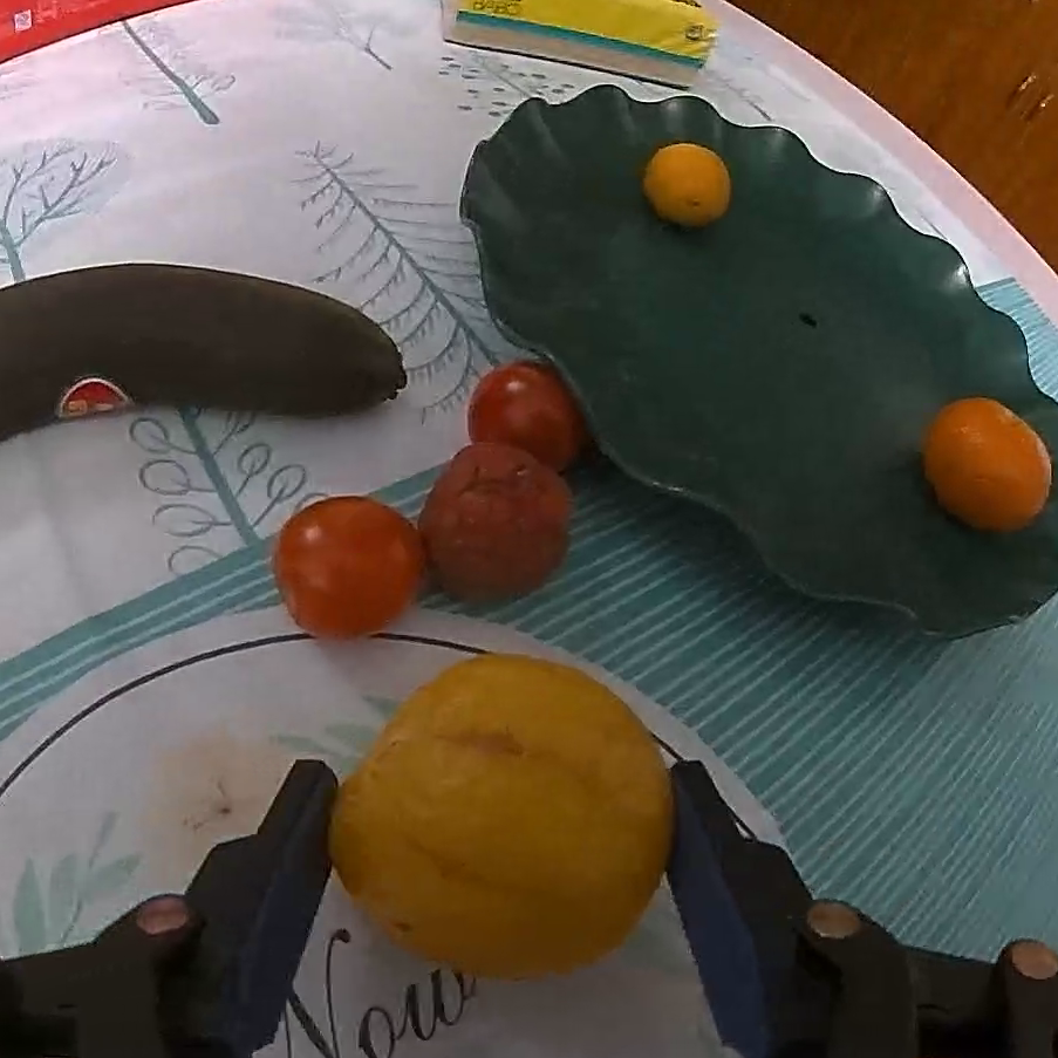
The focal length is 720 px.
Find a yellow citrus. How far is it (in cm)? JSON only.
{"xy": [502, 831], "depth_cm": 9.1}
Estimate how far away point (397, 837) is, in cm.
9.3
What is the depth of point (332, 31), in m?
0.268
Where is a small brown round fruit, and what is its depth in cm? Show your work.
Location: (495, 519)
Edges: (460, 599), (532, 455)
Size in the image = sqrt((532 - 460)**2 + (599 - 455)**2) = 161 px
Actual size ~ 3.2 cm
Distance from the camera = focal length * actual size / size in the image = 720 * 3.2 / 161 = 14.3 cm
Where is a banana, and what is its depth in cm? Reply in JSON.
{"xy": [26, 355], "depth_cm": 12.9}
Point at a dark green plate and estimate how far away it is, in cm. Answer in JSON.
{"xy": [762, 366], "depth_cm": 20.3}
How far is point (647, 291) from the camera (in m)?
0.206
